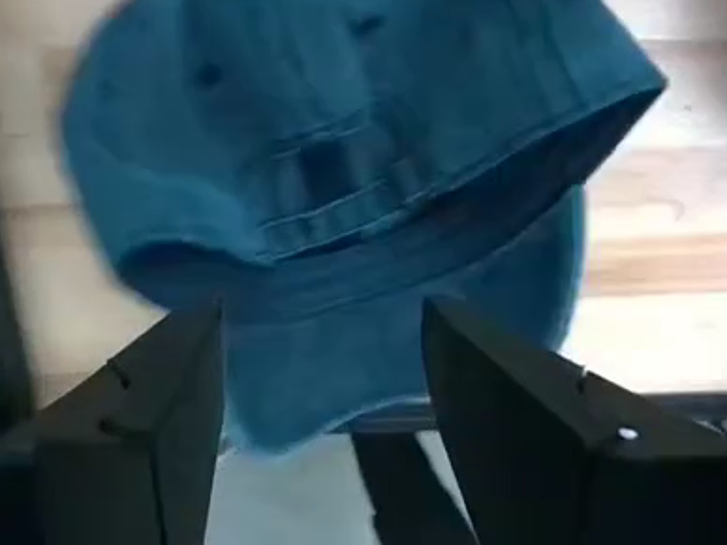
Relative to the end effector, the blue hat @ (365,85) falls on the right.
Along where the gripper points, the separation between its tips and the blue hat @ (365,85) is 15.1 cm.
